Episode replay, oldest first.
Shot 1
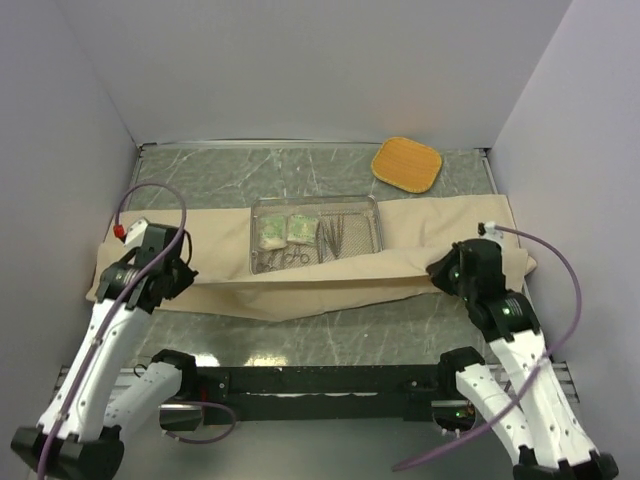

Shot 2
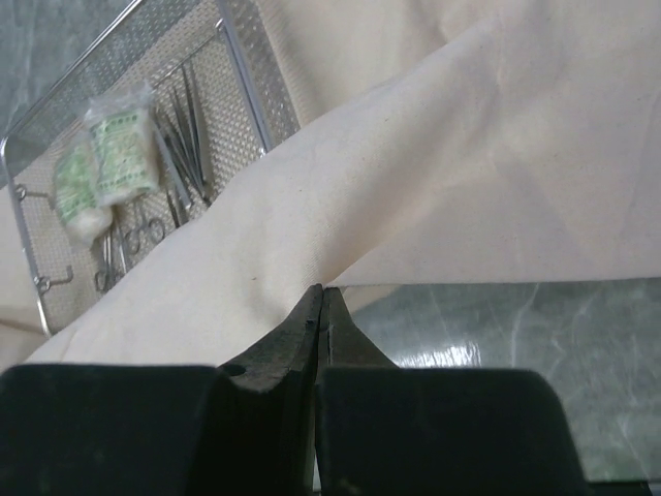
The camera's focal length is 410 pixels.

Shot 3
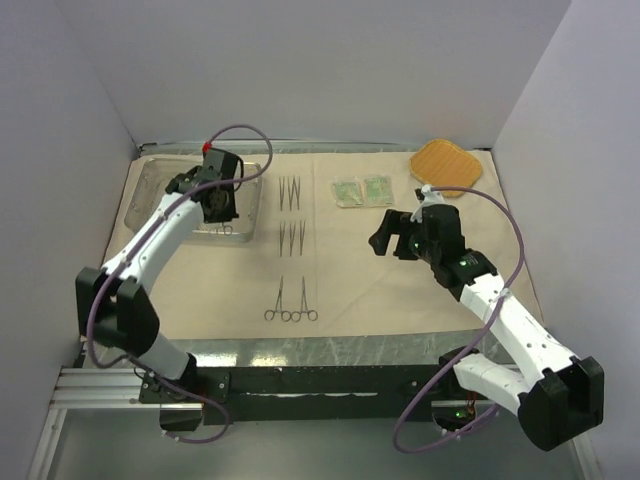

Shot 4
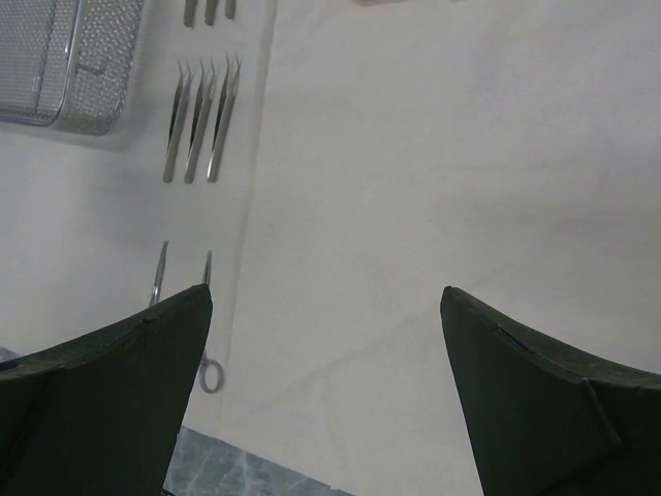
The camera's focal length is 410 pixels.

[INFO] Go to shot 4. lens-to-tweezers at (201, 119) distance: 0.386 m
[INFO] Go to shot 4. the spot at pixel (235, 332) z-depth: 0.360 m
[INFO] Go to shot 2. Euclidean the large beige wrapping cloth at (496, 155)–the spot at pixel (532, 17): 0.082 m
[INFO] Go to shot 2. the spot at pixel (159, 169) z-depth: 0.426 m
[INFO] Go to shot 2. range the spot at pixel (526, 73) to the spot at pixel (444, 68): 0.052 m
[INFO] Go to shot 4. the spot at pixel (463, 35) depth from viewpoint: 0.293 m
